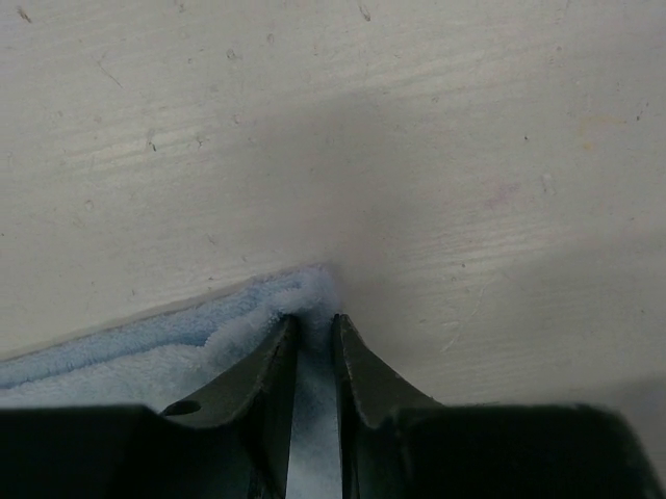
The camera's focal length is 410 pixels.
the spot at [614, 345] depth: 0.152 metres
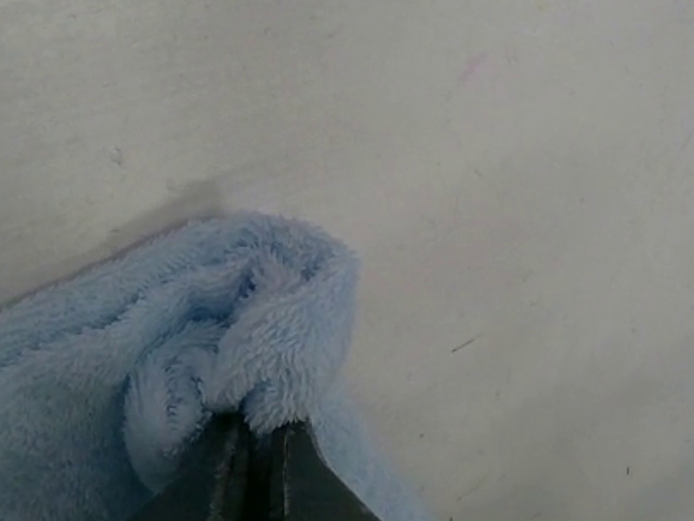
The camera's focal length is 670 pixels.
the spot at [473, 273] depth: 0.210 metres
